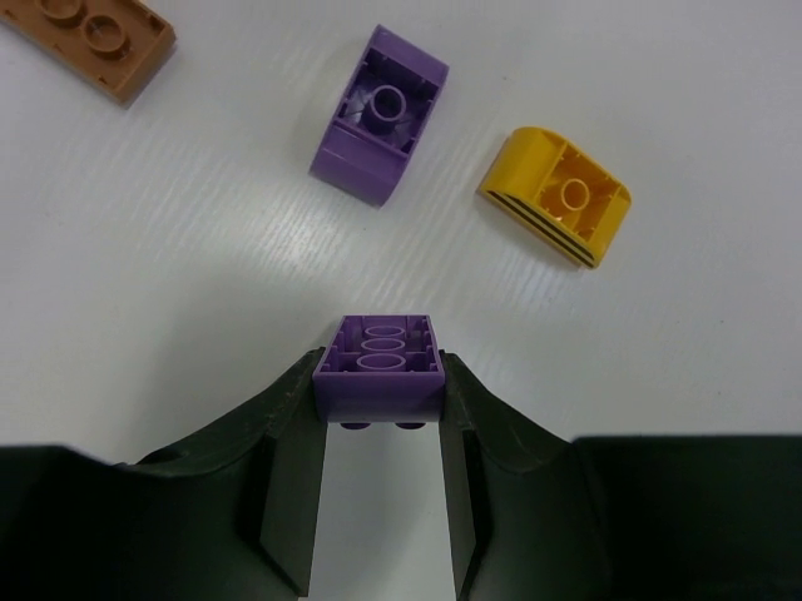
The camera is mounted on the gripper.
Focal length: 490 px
Prompt: What size is the yellow lego located at column 541, row 178 along its longest edge (cm)? Format: JSON
Response: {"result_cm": 6}

Prompt: the yellow lego located at column 541, row 178, width
[cm] Format: JSON
Response: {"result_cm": 4}

Prompt: Quick check: width of the purple lego located at column 396, row 82 (cm)? Format: JSON
Response: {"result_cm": 3}

Prompt: I'd like to know the distance between the yellow lego located at column 541, row 178 and the purple lego located at column 396, row 82. [cm] Format: JSON
Response: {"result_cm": 7}

Prompt: What is the longest measurement of the purple lego located at column 396, row 82 (cm)? Format: JSON
Response: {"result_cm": 6}

Prompt: what is distance of the yellow lego located at column 541, row 178 to the camera
[cm] Format: JSON
Response: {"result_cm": 20}

